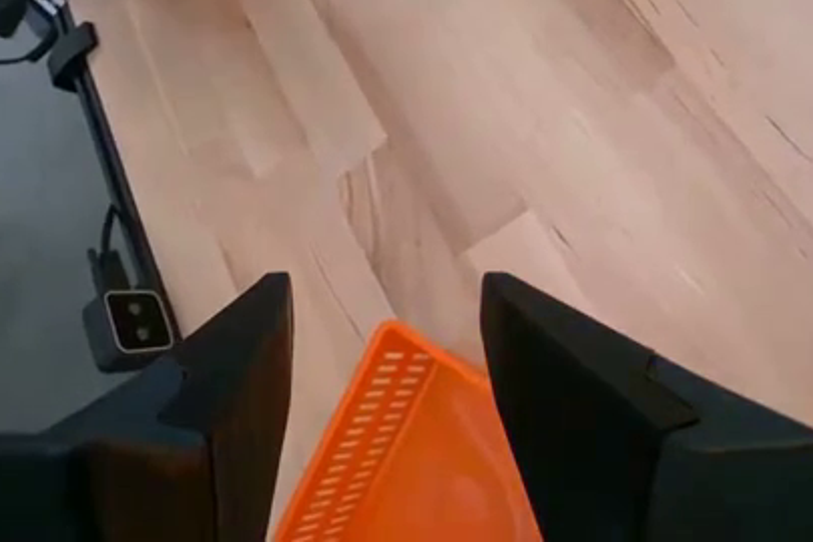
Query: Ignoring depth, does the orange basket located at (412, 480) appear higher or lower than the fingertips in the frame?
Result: The orange basket located at (412, 480) is lower in the frame.
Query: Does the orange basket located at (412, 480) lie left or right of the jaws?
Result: Aligning the TCP with the orange basket located at (412, 480) requires a shift to the right.
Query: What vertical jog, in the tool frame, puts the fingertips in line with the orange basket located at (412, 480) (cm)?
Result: In the wrist camera image, the vertical offset of the orange basket located at (412, 480) from the gripper's pointing line is 20.7 centimeters down.
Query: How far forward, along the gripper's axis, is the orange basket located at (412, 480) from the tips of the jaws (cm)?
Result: Only counting the approach direction, the orange basket located at (412, 480) is forward of the fingertip plane by 16.6 centimeters.
